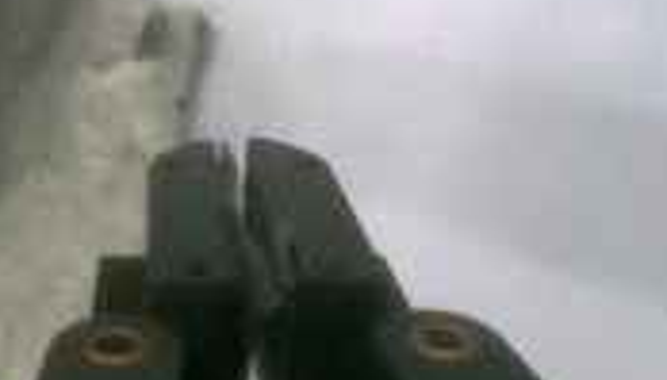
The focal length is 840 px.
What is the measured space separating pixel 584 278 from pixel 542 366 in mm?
15

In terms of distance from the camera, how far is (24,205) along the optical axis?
156 mm

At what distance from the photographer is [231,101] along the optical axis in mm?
164

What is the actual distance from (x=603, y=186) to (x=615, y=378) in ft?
0.096

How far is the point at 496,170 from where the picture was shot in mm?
148

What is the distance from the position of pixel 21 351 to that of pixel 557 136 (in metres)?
0.106

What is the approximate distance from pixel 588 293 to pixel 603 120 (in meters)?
0.028

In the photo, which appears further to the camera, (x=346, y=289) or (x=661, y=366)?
(x=661, y=366)

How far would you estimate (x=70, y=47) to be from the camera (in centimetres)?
15.3

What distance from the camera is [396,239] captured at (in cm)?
15.0

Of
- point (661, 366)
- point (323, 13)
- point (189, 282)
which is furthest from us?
point (323, 13)

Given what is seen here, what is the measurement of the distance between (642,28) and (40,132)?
106mm

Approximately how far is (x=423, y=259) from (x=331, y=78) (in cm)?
3.7

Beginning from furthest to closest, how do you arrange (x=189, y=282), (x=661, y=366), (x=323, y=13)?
(x=323, y=13)
(x=661, y=366)
(x=189, y=282)

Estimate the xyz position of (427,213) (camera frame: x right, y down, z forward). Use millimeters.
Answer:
(15, 4, 149)

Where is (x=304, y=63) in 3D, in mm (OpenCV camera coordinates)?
(-6, -24, 161)

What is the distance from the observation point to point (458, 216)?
148 mm

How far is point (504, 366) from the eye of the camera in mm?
69

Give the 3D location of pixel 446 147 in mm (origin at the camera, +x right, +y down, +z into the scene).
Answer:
(19, -7, 151)

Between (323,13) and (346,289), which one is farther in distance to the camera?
(323,13)

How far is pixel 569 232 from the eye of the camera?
14.3 centimetres

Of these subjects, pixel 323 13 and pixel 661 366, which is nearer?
pixel 661 366

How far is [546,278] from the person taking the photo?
0.142 metres
